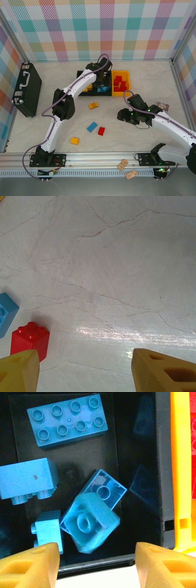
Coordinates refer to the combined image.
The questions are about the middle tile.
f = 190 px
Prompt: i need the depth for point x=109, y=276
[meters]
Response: 0.180 m

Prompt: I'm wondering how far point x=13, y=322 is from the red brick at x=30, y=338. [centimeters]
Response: 6.3 cm

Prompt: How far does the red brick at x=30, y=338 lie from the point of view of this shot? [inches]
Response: 8.0 in

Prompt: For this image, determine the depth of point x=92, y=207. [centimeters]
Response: 17.0 cm

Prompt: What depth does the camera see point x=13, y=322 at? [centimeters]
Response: 24.8 cm

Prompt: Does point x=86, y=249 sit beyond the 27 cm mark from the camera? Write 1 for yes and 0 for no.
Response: 0

